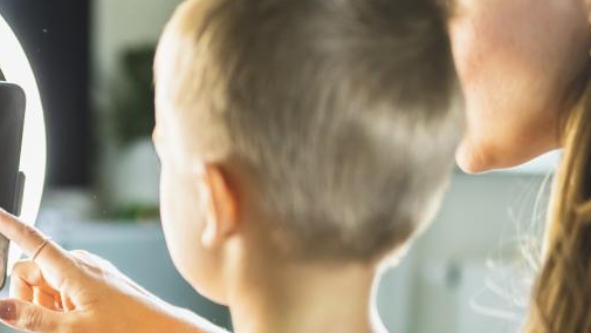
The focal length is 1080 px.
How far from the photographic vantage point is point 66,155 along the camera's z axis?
8.93ft

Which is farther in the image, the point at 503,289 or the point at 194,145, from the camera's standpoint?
the point at 503,289

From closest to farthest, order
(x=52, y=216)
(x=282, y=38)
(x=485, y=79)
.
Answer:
(x=282, y=38), (x=485, y=79), (x=52, y=216)

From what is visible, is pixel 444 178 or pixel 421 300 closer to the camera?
pixel 444 178

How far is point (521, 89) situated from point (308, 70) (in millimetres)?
314

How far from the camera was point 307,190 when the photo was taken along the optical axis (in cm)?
64

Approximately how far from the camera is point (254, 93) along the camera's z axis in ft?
2.05

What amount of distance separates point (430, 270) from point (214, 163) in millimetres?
2020

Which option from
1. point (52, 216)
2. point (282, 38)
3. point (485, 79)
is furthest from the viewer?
point (52, 216)

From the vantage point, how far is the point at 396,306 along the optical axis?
8.61ft

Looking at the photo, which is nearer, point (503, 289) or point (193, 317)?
point (193, 317)

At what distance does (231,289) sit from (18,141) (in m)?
0.24

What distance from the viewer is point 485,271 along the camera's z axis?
2.57m

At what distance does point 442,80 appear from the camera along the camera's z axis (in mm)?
671

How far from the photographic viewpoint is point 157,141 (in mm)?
704

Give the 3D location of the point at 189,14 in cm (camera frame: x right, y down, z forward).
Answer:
(-6, -9, 66)

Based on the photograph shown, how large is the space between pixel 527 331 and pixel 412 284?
1.87m

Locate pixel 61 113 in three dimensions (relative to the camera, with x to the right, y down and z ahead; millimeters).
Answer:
(-593, -138, 2719)

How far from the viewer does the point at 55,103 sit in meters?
2.70

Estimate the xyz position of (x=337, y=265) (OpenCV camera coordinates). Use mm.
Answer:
(25, 60, 665)

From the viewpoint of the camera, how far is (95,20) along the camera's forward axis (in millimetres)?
2926

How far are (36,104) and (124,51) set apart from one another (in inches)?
80.3

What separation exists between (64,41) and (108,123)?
0.26 m
